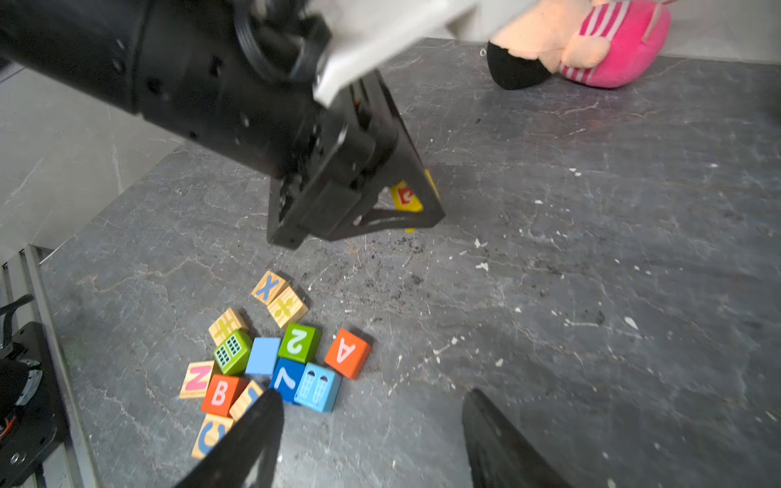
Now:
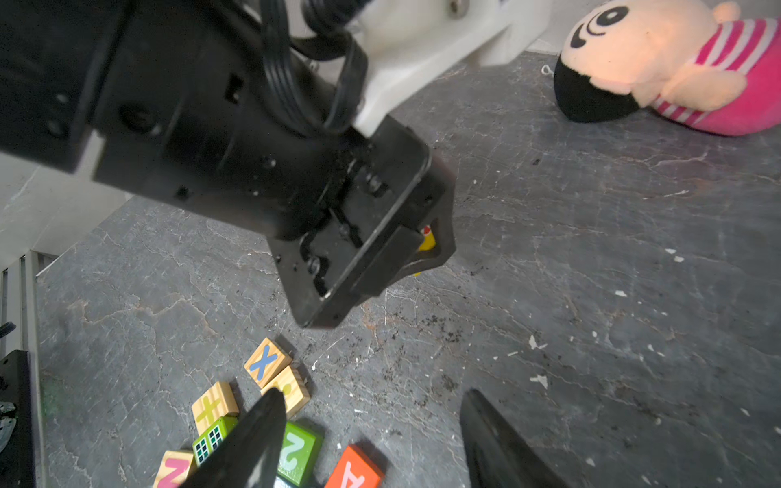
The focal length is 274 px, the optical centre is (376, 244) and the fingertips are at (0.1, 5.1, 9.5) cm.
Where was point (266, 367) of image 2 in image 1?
[270, 290]
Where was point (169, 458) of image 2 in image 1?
[193, 368]
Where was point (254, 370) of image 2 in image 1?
[260, 294]
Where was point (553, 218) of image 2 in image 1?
[491, 158]
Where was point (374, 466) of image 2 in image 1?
[363, 339]
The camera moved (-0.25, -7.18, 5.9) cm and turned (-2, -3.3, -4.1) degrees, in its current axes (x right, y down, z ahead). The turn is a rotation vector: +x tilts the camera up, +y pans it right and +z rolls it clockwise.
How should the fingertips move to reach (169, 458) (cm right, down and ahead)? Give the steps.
Match in image 1: (193, 368)
Lens distortion: small
Without the rotation = (193, 368) rotated by (2, 3.3, 4.1) degrees = (210, 340)
Shift in y = 340 − 458 = -118 px
Pixels from centre = 340 − 244 = 96 px
Depth = (focal length × move down − pixels from centre × move ahead) / shift = (274 × (-7.18) − 96 × 5.9) / (-118) = (-1967.32 − 566.4) / (-118) = -2533.72 / (-118) = 21.5 cm
Right of the camera ≈ -16.3 cm
Down from the camera ≈ 15.8 cm
Offset = (right, down, depth) − fingertips = (-16.3, 15.8, 21.5) − (0.1, 5.1, 9.5) = (-16.4, 10.7, 12.0) cm
Between the fingers? no
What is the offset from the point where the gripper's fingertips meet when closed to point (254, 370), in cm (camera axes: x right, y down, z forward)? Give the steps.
Match in image 1: (260, 294)
Lens distortion: small
Without the rotation = (260, 294) rotated by (2, 3.3, 4.1) degrees = (276, 276)
Shift in y = 276 − 370 = -94 px
Pixels from centre = 276 − 244 = 32 px
Depth = (focal length × move down − pixels from centre × move ahead) / shift = (274 × (-7.18) − 32 × 5.9) / (-94) = (-1967.32 − 188.8) / (-94) = -2156.12 / (-94) = 22.9 cm
Right of the camera ≈ -10.3 cm
Down from the camera ≈ 9.9 cm
Offset = (right, down, depth) − fingertips = (-10.3, 9.9, 22.9) − (0.1, 5.1, 9.5) = (-10.4, 4.8, 13.4) cm
Between the fingers? no
